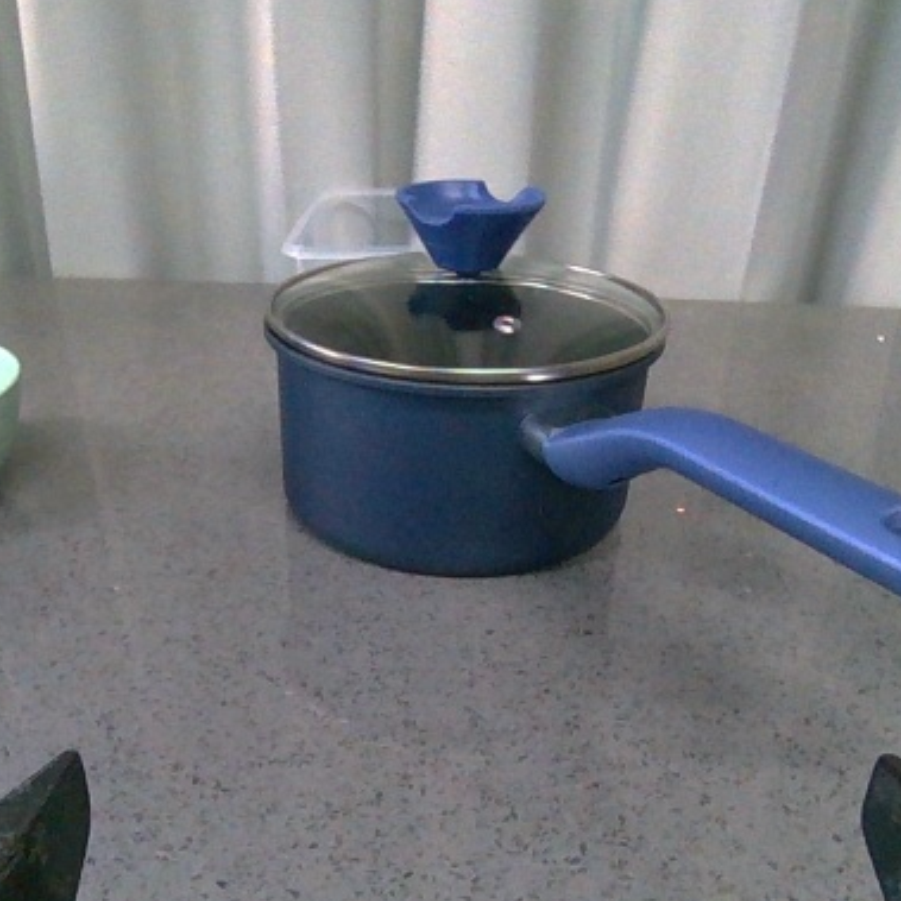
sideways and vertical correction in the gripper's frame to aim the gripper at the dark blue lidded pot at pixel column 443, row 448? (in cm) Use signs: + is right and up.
(1.5, -7.1)
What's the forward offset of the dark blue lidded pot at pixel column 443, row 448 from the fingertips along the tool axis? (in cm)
25.8
